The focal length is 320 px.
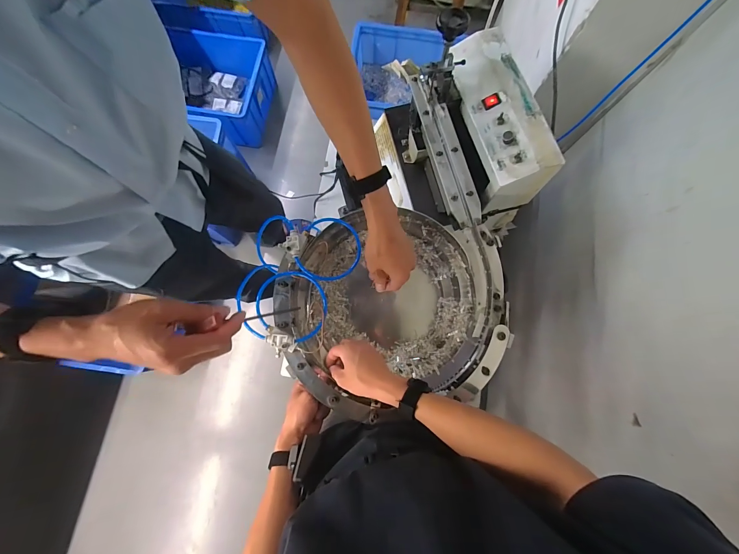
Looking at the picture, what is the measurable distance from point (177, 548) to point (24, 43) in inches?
65.03

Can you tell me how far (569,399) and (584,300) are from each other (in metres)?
0.250

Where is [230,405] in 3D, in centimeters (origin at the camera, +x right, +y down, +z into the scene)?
(-58.2, 53.8, 132.2)

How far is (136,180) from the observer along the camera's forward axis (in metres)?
0.382

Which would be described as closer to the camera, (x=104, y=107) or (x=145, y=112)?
(x=104, y=107)

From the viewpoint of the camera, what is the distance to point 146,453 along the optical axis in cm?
124.8

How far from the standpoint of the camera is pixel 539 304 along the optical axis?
3.238 ft

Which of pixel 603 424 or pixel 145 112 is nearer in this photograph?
pixel 145 112

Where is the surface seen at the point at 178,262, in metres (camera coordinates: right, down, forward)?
(-0.377, -0.028, 0.624)

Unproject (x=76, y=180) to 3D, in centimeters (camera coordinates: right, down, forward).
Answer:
(-30.8, -10.1, 33.2)

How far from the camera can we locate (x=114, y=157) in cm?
33.7

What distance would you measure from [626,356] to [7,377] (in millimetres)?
2415

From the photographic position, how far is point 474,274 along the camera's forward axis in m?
0.592

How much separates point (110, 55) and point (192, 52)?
1.469 meters

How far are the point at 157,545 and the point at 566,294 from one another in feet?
5.651

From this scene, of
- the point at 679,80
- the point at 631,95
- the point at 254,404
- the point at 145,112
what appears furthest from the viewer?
the point at 254,404

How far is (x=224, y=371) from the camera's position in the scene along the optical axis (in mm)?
1327

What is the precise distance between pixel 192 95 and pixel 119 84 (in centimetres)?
141.4

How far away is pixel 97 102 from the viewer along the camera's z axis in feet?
0.978

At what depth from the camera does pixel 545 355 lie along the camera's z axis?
92.4 centimetres

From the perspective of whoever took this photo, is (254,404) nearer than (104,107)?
No

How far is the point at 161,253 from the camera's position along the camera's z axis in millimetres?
571

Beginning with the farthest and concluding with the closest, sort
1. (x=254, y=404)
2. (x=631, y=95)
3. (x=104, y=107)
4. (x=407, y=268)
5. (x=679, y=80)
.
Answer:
(x=254, y=404) > (x=631, y=95) > (x=679, y=80) > (x=407, y=268) > (x=104, y=107)
